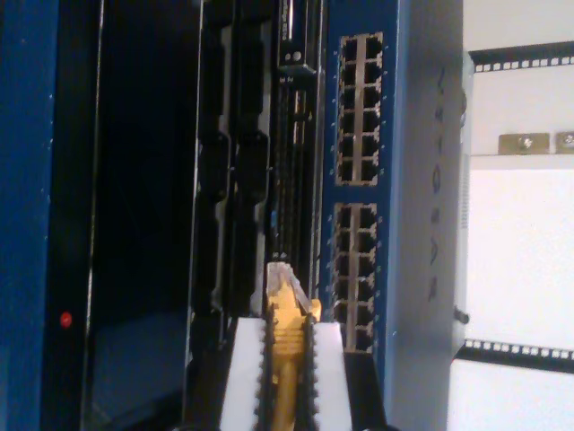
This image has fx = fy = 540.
* **camera-to-dark slotted panel at (243, 180) distance:** 13 inches
* **the surface at (48, 109)/the blue switch at (359, 180) farther from lens:** the surface at (48, 109)
* **depth order the surface at (21, 271) vs the port at (356, 243) - farther:** the surface at (21, 271)
